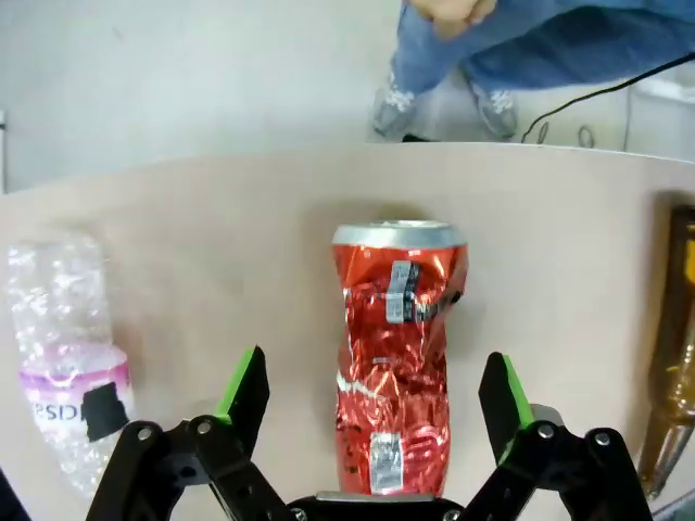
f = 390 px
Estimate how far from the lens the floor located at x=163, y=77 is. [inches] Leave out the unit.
35.7

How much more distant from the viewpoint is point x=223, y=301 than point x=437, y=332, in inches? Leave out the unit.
1.5

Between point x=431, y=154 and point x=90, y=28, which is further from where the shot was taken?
point x=90, y=28

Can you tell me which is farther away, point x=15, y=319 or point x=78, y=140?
point x=78, y=140

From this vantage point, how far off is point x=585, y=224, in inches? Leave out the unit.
6.7

